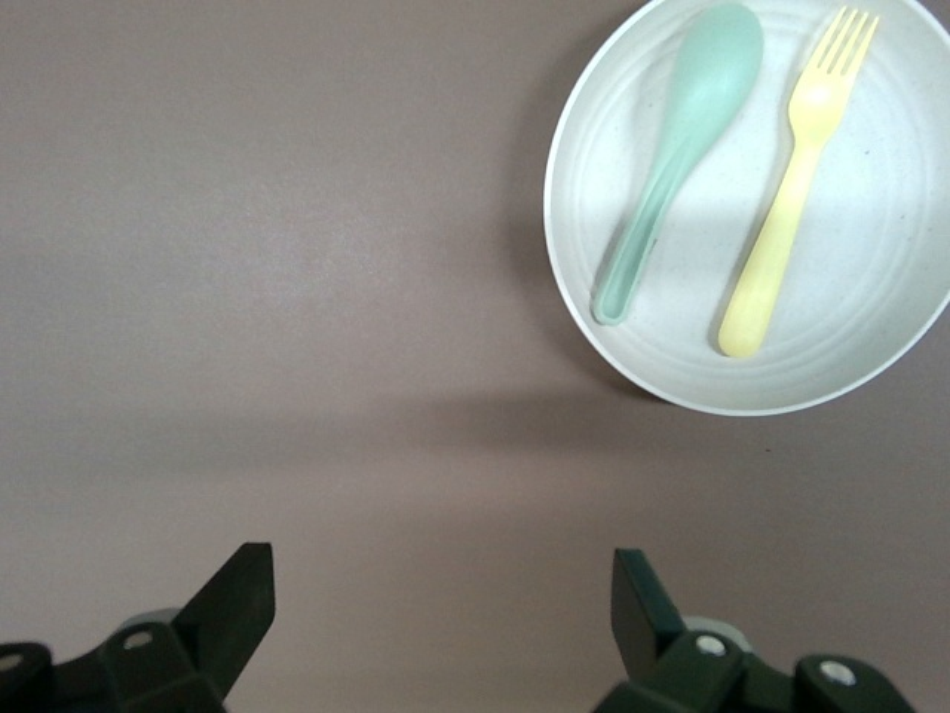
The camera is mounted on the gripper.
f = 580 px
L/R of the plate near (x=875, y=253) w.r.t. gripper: right
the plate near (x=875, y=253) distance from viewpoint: 285 mm
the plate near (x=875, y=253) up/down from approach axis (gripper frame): up by 106 mm
